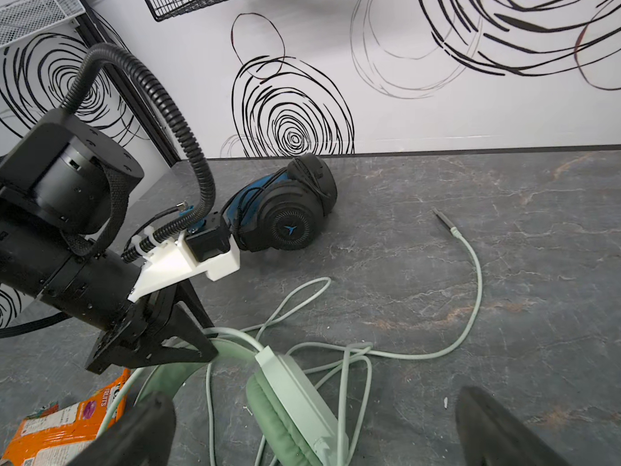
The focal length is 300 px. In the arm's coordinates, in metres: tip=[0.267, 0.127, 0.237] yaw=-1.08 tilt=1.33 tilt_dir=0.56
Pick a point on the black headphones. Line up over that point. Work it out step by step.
Black headphones: pixel (274, 215)
Where the gripper would land: below the picture
Error right in the picture: about -0.094 m
Error up in the picture: about 0.296 m
Picture right, in the arm's axes = (cos(yaw), sin(yaw)) = (cos(-1.08), sin(-1.08)) = (0.471, -0.882)
Picture up, in the arm's axes = (-sin(yaw), cos(yaw)) = (0.882, 0.471)
Move = error right * picture right + error up * picture up = -0.094 * (0.471, -0.882) + 0.296 * (0.882, 0.471) = (0.217, 0.222) m
Target = tip + move = (0.267, 0.127) + (0.217, 0.222) = (0.484, 0.349) m
Distance to move = sqrt(0.217^2 + 0.222^2) = 0.310 m
Lined up to begin with (within 0.02 m)? 0.310 >= 0.02, so no
